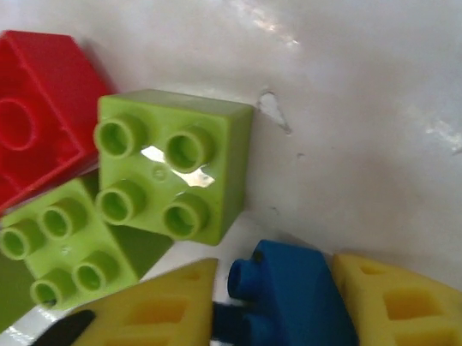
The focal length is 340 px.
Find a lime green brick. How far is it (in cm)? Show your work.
Location: (173, 149)
Endpoints: (99, 155), (245, 176)
Size in pixels = √((245 - 99)² + (176 - 155)²) = 148 px
Physical size ≈ 3.5 cm
Depth = focal length × physical size / size in pixels = 340 × 3.5 / 148 = 8.0 cm
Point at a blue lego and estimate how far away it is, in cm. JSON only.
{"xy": [293, 310], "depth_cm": 7.5}
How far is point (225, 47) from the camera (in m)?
0.086
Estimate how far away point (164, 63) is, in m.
0.091
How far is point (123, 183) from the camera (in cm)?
7.8
